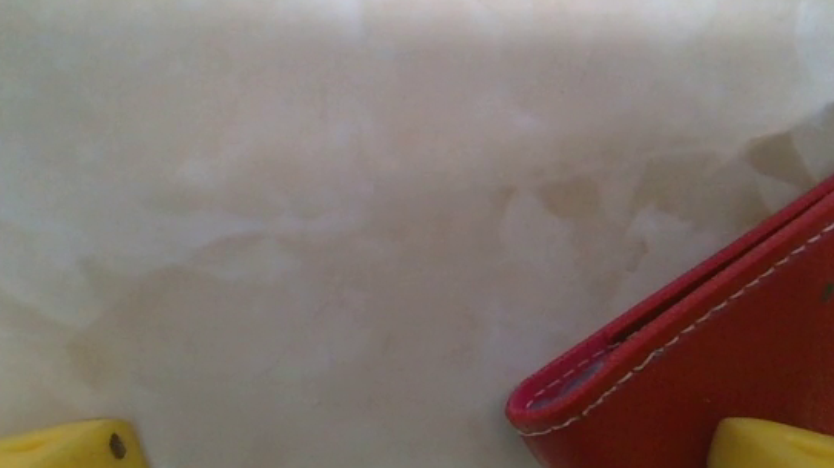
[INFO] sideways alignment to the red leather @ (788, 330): right: 5.6 cm
